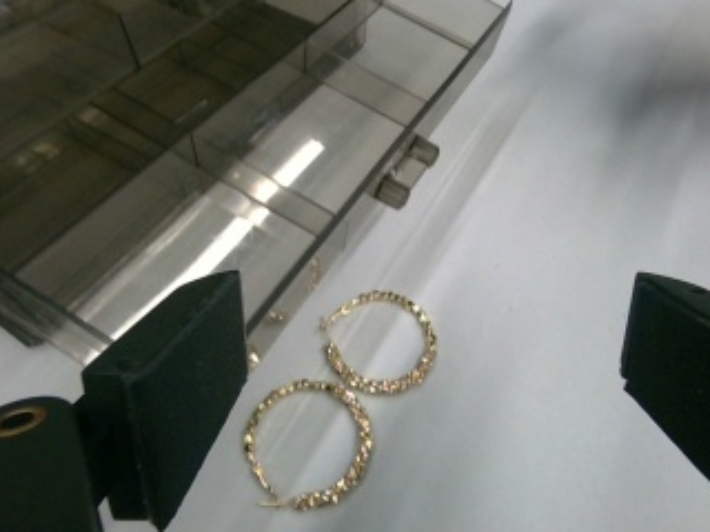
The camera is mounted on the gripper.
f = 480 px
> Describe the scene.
Two textured hoops lie on a pale, smooth surface beside a see-through container with dividers and an open drawer. Dark gripper fingers show at the left and right edges. A blurry dark shadow falls across the upper right.
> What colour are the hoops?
The hoops are gold.
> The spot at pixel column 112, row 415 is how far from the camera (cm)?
6.5 centimetres.
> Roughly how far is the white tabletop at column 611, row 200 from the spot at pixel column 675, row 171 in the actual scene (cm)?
5.0 centimetres.
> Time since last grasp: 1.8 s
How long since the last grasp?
1.8 s
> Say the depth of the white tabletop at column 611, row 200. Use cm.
23.9 centimetres.
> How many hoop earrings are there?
There are two hoop earrings.
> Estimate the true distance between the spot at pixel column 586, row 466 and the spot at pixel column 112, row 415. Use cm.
16.6 centimetres.
